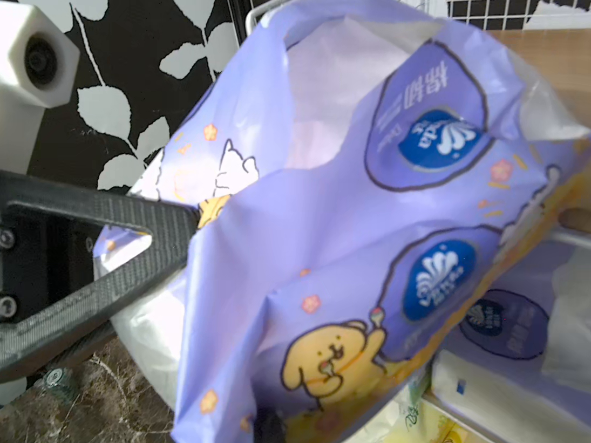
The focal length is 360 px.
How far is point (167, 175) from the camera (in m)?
0.128
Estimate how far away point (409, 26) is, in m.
0.107
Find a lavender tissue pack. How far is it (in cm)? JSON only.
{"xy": [375, 157], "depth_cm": 9.9}
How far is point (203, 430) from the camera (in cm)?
7.2
